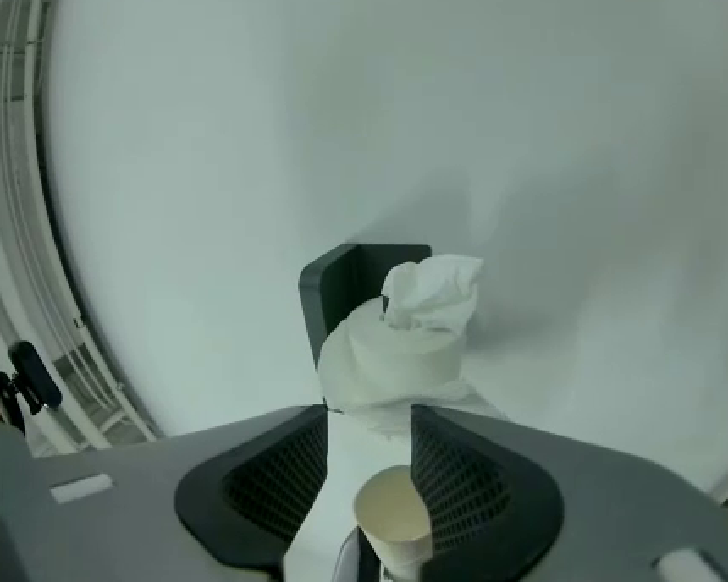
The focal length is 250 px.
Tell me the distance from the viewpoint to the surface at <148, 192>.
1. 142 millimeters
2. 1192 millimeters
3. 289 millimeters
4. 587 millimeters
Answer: 3
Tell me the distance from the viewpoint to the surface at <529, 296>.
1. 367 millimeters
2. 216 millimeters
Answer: 2
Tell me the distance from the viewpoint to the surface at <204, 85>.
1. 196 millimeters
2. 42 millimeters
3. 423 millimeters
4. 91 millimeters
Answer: 1
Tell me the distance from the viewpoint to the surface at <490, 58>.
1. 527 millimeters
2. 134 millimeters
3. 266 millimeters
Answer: 2
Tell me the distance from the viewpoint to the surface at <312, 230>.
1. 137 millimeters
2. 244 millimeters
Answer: 2
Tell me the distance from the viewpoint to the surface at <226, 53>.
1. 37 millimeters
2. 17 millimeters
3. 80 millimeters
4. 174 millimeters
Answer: 4
